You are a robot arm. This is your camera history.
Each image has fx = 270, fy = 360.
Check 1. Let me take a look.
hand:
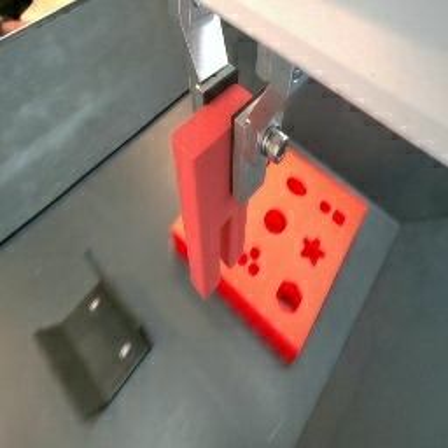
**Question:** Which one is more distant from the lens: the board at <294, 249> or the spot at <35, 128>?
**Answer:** the spot at <35, 128>

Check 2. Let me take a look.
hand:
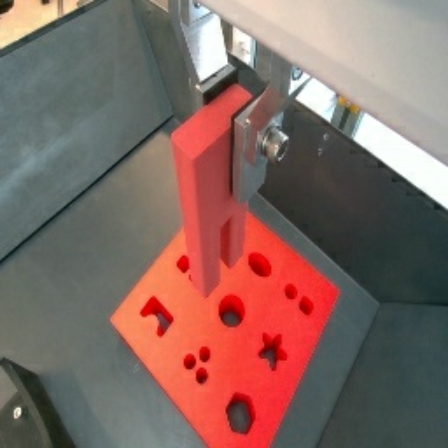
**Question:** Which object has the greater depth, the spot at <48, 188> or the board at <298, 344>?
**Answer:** the spot at <48, 188>

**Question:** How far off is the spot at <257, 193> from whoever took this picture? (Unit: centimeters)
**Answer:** 52.4 cm

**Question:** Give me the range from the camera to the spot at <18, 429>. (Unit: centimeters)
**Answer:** 34.8 cm

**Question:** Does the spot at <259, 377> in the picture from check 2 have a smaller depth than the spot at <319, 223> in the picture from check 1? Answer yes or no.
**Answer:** yes

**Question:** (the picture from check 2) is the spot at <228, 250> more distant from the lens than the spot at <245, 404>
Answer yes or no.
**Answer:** no

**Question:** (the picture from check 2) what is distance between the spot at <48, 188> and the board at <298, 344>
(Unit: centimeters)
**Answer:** 45.9 cm

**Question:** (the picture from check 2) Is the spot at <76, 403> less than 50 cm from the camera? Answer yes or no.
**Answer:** yes

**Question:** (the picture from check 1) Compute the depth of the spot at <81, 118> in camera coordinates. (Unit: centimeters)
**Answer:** 52.5 cm

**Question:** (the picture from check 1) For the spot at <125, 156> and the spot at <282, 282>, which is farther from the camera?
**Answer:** the spot at <125, 156>

